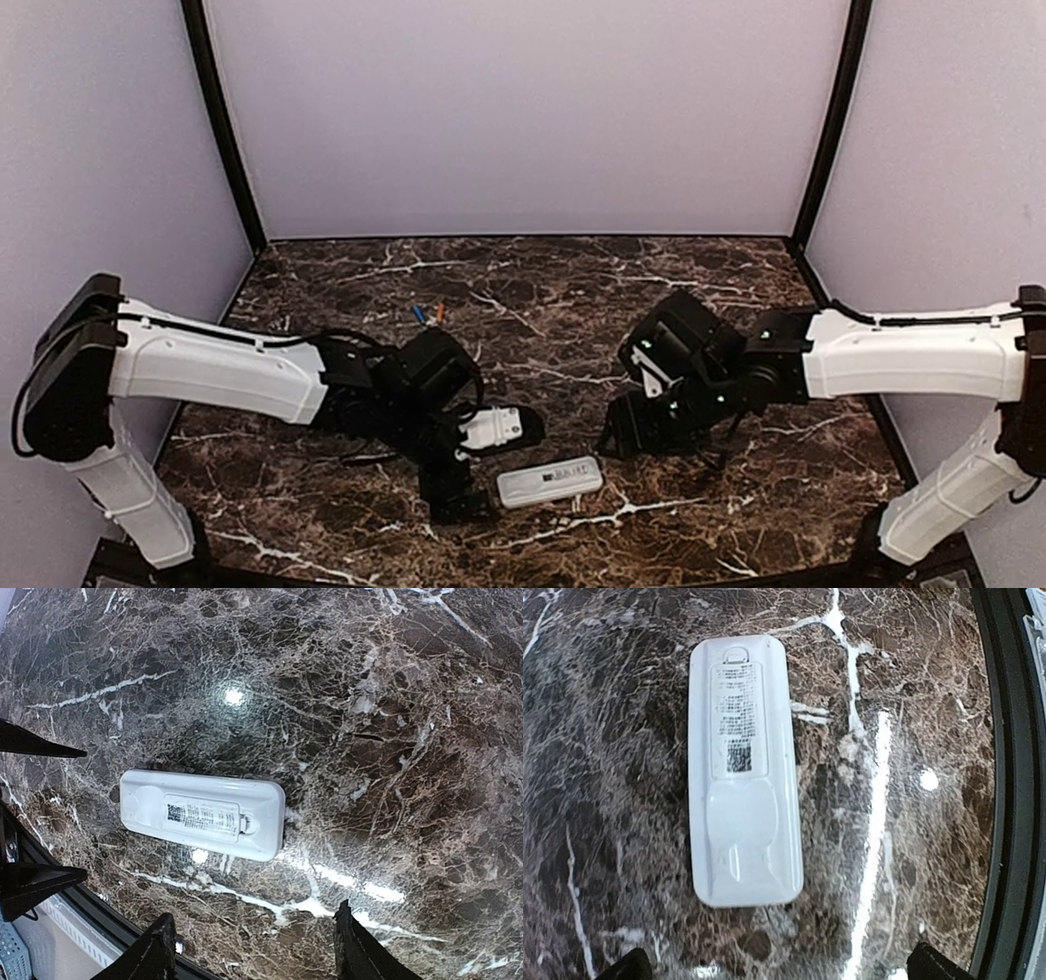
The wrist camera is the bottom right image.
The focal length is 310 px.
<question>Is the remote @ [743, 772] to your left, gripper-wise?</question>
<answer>yes</answer>
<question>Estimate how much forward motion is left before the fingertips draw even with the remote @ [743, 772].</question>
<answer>It's 6.0 centimetres.</answer>
